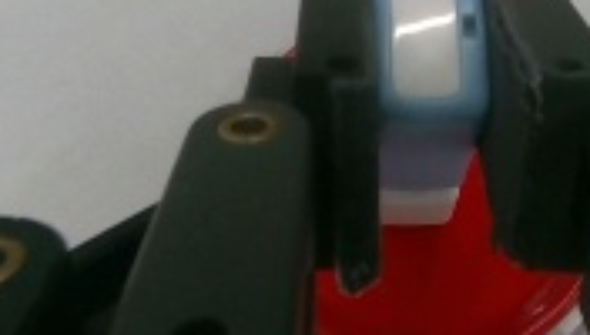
camera-to-surface at (470, 226) distance - 0.137 metres
the surface at (62, 226) z distance from camera - 0.156 metres
camera range gap the surface at (105, 182) over the surface at (467, 41) - 0.060 metres
line length the surface at (236, 72) to the surface at (105, 182) - 0.037 metres
depth of the surface at (236, 72) - 0.168 metres
depth reading for the surface at (541, 246) - 0.090 metres
the surface at (269, 165) distance from lens - 0.074 metres
